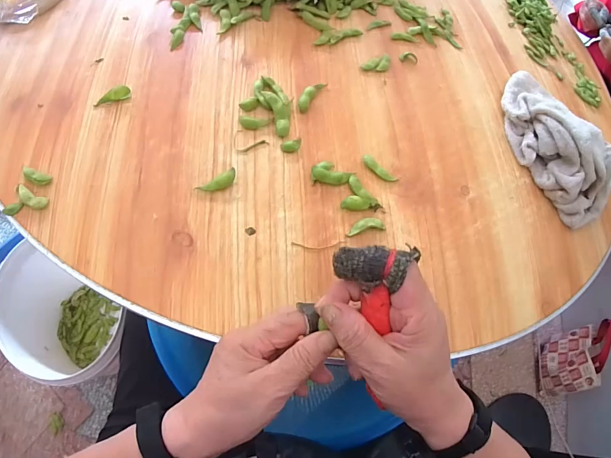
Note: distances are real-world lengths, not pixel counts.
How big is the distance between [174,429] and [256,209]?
201 mm

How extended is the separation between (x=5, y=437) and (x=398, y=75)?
127.5 centimetres

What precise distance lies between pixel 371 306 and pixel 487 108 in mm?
370

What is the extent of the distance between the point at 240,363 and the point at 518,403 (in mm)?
1293

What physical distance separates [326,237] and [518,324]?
0.230 m

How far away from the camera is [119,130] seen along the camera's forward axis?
14.29 inches

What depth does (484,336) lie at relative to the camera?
36.2 cm

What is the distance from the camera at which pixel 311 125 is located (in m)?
0.406

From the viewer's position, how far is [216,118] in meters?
0.387

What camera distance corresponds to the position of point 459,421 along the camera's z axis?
9.55 inches

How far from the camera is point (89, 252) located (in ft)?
1.028

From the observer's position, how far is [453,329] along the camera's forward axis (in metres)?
0.354

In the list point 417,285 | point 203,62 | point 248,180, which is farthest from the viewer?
point 203,62

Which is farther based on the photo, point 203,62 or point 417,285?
point 203,62

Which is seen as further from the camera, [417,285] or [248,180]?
[248,180]

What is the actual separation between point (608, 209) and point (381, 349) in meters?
0.503

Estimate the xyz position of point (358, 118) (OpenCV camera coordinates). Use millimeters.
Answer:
(59, -122, 423)

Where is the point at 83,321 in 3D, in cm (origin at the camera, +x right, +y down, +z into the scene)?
(-59.9, 23.7, 93.3)

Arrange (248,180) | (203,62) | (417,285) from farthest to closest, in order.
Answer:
1. (203,62)
2. (248,180)
3. (417,285)

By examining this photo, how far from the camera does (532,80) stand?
49.2 cm

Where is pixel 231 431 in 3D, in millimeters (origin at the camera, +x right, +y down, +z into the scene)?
(-47, 130, 230)

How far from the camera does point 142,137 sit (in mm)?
364
